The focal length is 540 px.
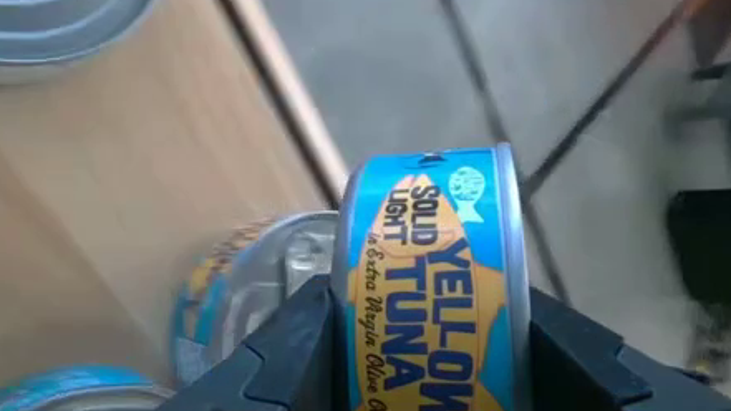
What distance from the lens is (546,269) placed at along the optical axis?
6.892ft

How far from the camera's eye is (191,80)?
0.191m

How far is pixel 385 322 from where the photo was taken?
0.083m

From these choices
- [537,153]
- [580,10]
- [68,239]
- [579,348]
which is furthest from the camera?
[580,10]

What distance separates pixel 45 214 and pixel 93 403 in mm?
57

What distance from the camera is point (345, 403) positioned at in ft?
0.274

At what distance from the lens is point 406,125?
1603mm

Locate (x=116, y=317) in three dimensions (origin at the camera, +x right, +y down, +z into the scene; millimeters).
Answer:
(-79, 36, 172)

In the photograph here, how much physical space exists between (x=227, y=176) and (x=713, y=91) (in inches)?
154.57

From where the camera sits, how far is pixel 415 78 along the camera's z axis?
163.3 centimetres

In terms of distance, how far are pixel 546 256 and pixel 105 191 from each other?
209.6cm

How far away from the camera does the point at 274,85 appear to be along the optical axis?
21.8 centimetres

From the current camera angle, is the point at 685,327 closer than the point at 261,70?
No

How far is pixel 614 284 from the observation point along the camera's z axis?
2.501 meters

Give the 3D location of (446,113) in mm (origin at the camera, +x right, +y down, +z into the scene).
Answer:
(260, -293, 1722)

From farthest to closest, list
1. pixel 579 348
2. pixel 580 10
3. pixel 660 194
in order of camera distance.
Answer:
1. pixel 660 194
2. pixel 580 10
3. pixel 579 348

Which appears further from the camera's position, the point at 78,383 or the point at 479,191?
the point at 78,383

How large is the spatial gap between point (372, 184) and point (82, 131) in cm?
11.5

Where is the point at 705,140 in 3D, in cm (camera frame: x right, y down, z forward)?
(214.1, -41.3, 334.1)

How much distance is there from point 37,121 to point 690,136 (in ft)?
12.031

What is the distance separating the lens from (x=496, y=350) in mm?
79

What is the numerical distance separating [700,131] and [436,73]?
95.81 inches
